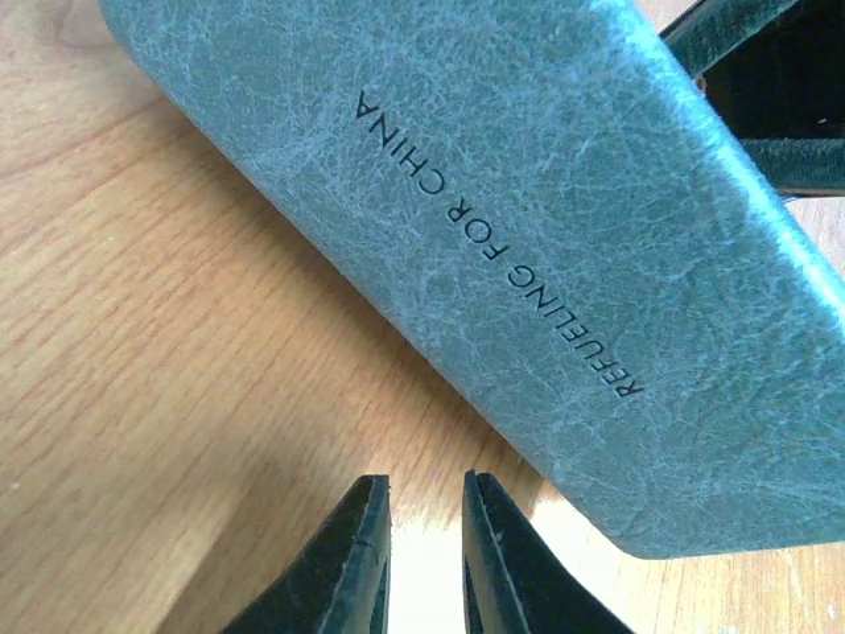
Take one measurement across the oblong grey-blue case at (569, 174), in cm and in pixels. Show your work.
Actual span ~ 6.2 cm
Opposite edges: (406, 336), (679, 65)
Span in pixels = sqrt((679 - 406)**2 + (336 - 65)**2) = 385 px
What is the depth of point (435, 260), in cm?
8.6
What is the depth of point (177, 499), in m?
0.090
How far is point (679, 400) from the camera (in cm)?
8.4
